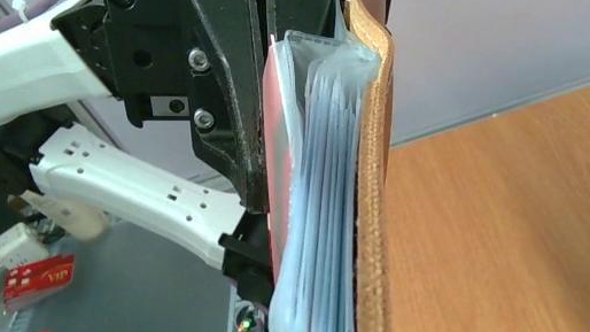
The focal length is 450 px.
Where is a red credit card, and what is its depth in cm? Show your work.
Pixel: (32, 282)
Opposite edges: (2, 296), (74, 262)
Span in pixels = √((74 − 2)² + (296 − 262)²) = 80 px
Real span ≈ 11.5 cm
Depth = focal length × real span / span in pixels = 450 × 11.5 / 80 = 64.7 cm
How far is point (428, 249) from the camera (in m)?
0.53
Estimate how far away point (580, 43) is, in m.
0.66
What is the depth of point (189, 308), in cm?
58.8
